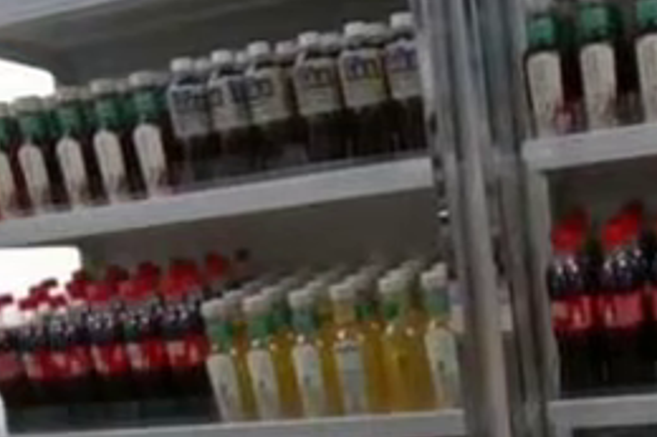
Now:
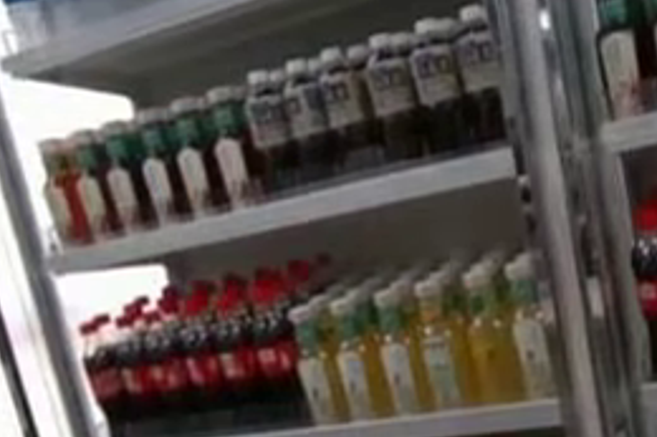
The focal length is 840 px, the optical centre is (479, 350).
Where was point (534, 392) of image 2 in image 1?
[443, 402]
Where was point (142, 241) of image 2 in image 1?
[54, 222]
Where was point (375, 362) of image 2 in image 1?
[285, 362]
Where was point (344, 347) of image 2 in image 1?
[255, 345]
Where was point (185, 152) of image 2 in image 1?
[102, 135]
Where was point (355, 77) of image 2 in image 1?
[281, 73]
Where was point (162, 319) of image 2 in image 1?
[69, 304]
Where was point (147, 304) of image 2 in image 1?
[55, 287]
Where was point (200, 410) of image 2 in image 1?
[104, 400]
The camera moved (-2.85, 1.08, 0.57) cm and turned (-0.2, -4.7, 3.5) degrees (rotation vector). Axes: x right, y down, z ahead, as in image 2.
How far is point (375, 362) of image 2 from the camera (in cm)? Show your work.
Same point in image 1: (285, 362)
Lens distortion: small
With the camera's turn undone = (285, 362) rotated by (0.2, 4.7, -3.5) degrees = (357, 368)
Parallax in x = 357 − 375 = -18 px
Pixels from centre = 357 − 479 = -122 px
Depth = (focal length × move right − pixels from centre × move ahead) ÷ parallax = (840 × (-2.85) − (-122) × 0.57) ÷ (-18) = (-2394 − (-69.54)) ÷ (-18) = -2324.46 ÷ (-18) = 129.1 cm
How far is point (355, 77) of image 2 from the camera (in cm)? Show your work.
Same point in image 1: (281, 73)
Lens distortion: small
With the camera's turn undone = (281, 73) rotated by (0.2, 4.7, -3.5) degrees = (336, 85)
Parallax in x = 336 − 355 = -19 px
Pixels from centre = 336 − 479 = -143 px
Depth = (focal length × move right − pixels from centre × move ahead) ÷ parallax = (840 × (-2.85) − (-143) × 0.57) ÷ (-19) = (-2394 − (-81.51)) ÷ (-19) = -2312.49 ÷ (-19) = 121.7 cm
